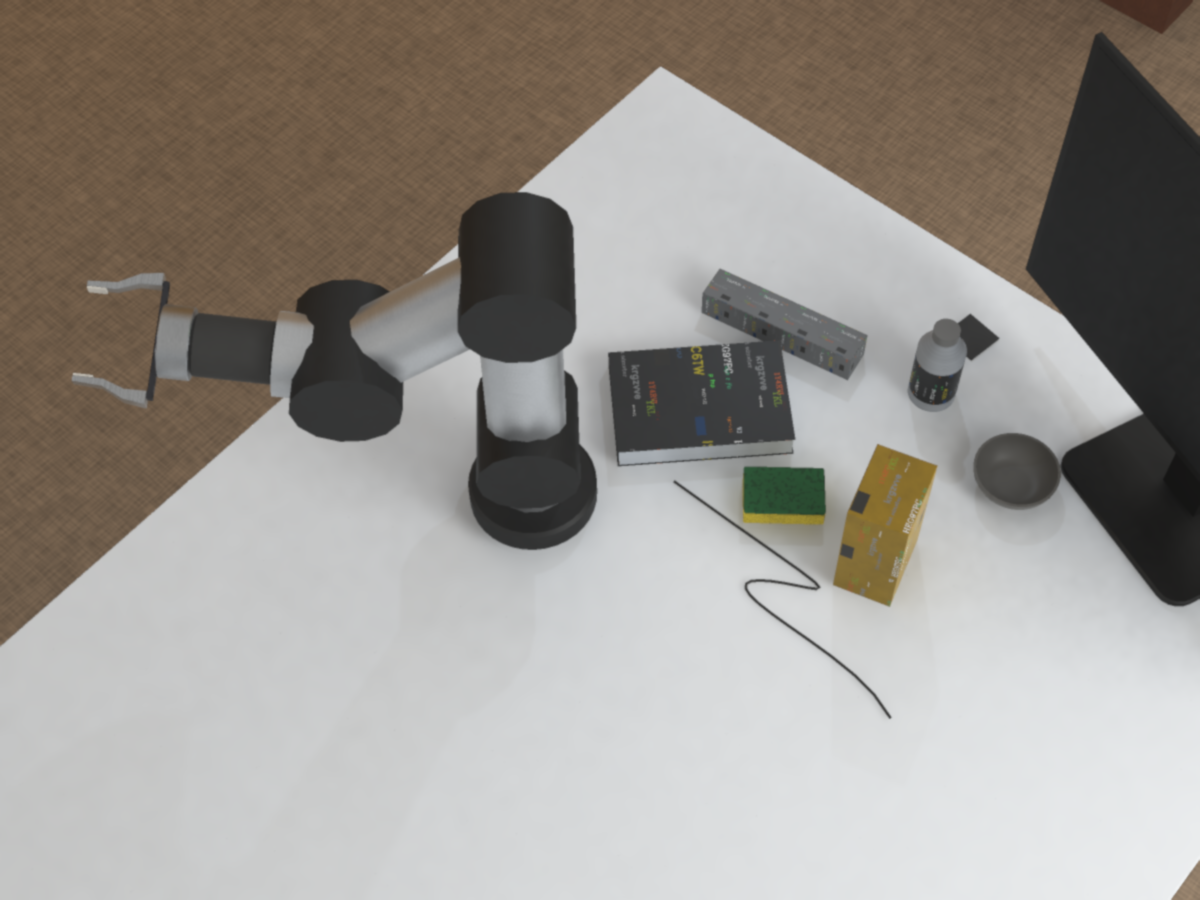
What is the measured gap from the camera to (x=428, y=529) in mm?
2009

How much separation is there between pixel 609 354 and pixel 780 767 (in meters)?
0.529

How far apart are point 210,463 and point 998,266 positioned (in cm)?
153.0

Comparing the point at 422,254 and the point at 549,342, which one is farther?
the point at 422,254

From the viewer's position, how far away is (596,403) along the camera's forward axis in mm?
2093

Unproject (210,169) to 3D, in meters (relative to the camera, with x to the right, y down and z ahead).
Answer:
(-0.691, -0.498, 3.195)

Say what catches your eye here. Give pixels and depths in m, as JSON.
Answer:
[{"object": "tile", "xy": [976, 336], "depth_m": 2.129}]

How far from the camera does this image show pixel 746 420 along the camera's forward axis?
2.041 m

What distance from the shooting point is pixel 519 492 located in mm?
1906

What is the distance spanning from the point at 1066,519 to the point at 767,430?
345mm

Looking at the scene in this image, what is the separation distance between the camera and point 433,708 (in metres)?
1.895

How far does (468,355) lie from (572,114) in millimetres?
1224

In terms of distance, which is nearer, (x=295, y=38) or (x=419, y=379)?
(x=419, y=379)

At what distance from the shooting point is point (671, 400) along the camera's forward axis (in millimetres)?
2057

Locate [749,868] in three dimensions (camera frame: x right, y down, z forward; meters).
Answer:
(0.149, 0.418, 1.798)

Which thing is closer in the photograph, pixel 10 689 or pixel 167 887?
pixel 167 887

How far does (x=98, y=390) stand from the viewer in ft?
9.678

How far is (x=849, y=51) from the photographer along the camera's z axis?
331.6cm
